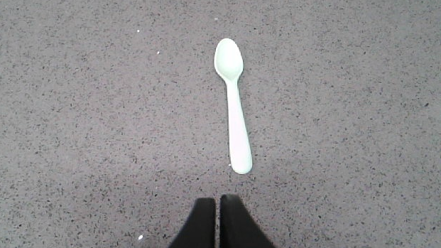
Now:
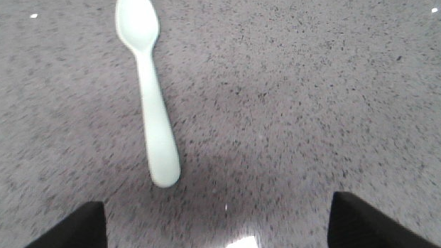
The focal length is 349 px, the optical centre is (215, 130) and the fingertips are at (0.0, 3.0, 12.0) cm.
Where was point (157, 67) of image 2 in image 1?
[240, 93]
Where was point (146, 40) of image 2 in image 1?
[234, 74]
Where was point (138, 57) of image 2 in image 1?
[228, 85]
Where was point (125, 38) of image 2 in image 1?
[219, 72]
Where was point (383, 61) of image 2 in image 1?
[413, 105]
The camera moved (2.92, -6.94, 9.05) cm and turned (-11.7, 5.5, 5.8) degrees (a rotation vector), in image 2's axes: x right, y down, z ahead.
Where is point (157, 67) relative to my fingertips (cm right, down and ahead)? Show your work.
In image 1: (240, 93)
Lens distortion: small
Corrected for the turn = (240, 93) rotated by (11.7, -5.5, -5.8) degrees = (199, 18)
Shift in y = 18 - 67 = -49 px
Pixels from centre = 18 - 130 = -112 px
Depth = (focal length × move down - pixels from centre × move ahead) / shift = (349 × (-6.94) - (-112) × 9.05) / (-49) = (-2422.06 - (-1013.6)) / (-49) = -1408.46 / (-49) = 28.7 cm
Right of the camera = (x - centre x) × depth / focal length = (157 - 215) × 28.7 / 349 = -4.8 cm
Down from the camera = (y - centre y) × depth / focal length = (67 - 130) × 28.7 / 349 = -5.2 cm
From the fingertips = (right, down, depth) - fingertips = (-4.8, -5.2, 28.7) - (0.0, 3.0, 12.0) = (-4.8, -8.2, 16.7) cm
If I closed now, would that point be between the fingertips? no
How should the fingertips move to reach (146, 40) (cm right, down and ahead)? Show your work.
In image 1: (234, 74)
Lens distortion: small
Corrected for the turn = (234, 74) rotated by (11.7, -5.5, -5.8) degrees = (191, -3)
Shift in x = 191 - 146 = 45 px
Pixels from centre = 191 - 215 = -24 px
Depth = (focal length × move right - pixels from centre × move ahead) / shift = (349 × 2.92 - (-24) × 9.05) / 45 = (1019.08 - (-217.2)) / 45 = 1236.28 / 45 = 27.5 cm
Right of the camera = (x - centre x) × depth / focal length = (146 - 215) × 27.5 / 349 = -5.4 cm
Down from the camera = (y - centre y) × depth / focal length = (40 - 130) × 27.5 / 349 = -7.1 cm
From the fingertips = (right, down, depth) - fingertips = (-5.4, -7.1, 27.5) - (0.0, 3.0, 12.0) = (-5.4, -10.1, 15.5) cm
If I closed now, would that point be between the fingertips? no
